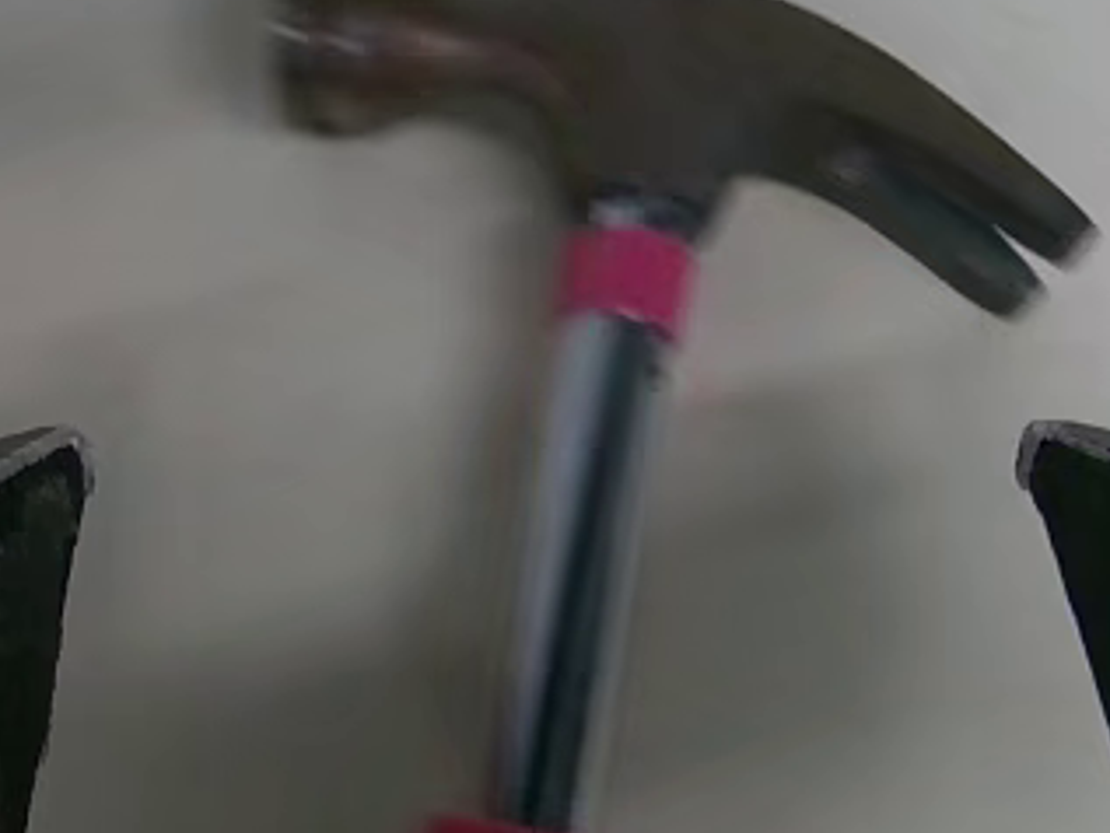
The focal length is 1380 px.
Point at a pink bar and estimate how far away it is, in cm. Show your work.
Pixel: (618, 271)
Edge pixels: (564, 264), (688, 289)
Apparent span = sqrt((688 - 564)**2 + (289 - 264)**2) = 126 px
True span ~ 1.1 cm
Distance from the camera = focal length * true span / apparent span = 1380 * 1.1 / 126 = 12.0 cm
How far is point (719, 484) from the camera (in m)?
0.118
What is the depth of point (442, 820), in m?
0.104
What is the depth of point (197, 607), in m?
0.113
